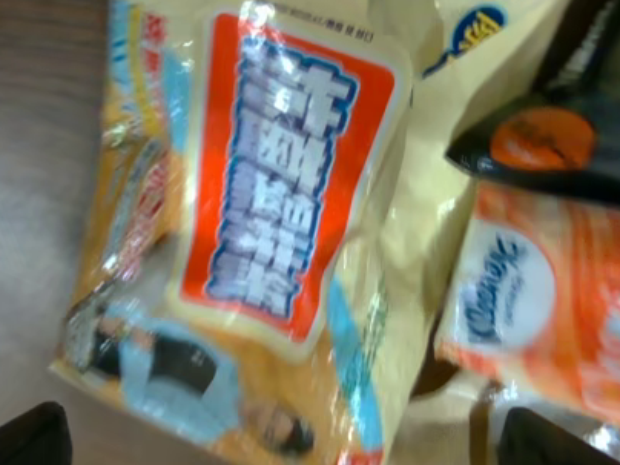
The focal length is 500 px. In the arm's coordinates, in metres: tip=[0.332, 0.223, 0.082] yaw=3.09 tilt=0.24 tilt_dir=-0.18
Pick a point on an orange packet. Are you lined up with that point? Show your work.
Orange packet: at (594, 327)
Spot straight below the gripper: (325, 306)
Offset right in the image ≈ 0.065 m
Offset up in the image ≈ 0.007 m (as if seen from straight overhead; perspective puts the point's pixel below the landing spot)
Image right, in the arm's axes = (cos(yaw), sin(yaw)) = (cos(3.09), sin(3.09)) = (-0.999, 0.052)
Image up, in the arm's axes = (-sin(yaw), cos(yaw)) = (-0.052, -0.999)
Move = offset right × image right + offset up × image up = 0.065 × (-0.999, 0.052) + 0.007 × (-0.052, -0.999) = (-0.065, -0.004) m
New position = tip + move = (0.332, 0.223) + (-0.065, -0.004) = (0.267, 0.219) m
Distance to move = √((-0.065)² + (-0.004)²) = 0.065 m
Lined up (within 0.02 m)? 0.065 ≥ 0.02, so no
